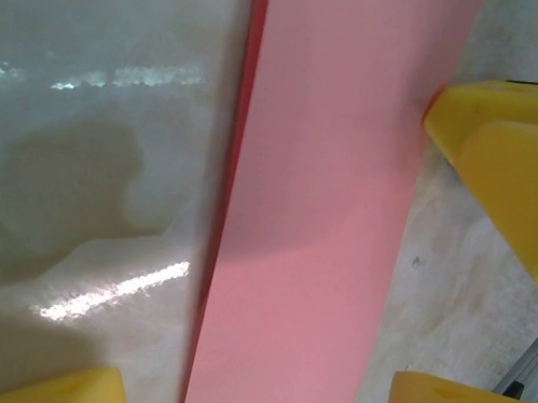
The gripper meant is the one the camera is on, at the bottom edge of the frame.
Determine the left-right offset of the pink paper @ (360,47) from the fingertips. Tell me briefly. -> Estimate: 2.8cm to the right.
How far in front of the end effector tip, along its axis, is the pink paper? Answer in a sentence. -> I'd say 5.9cm.
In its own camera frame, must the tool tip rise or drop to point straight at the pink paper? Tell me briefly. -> Direction: up.
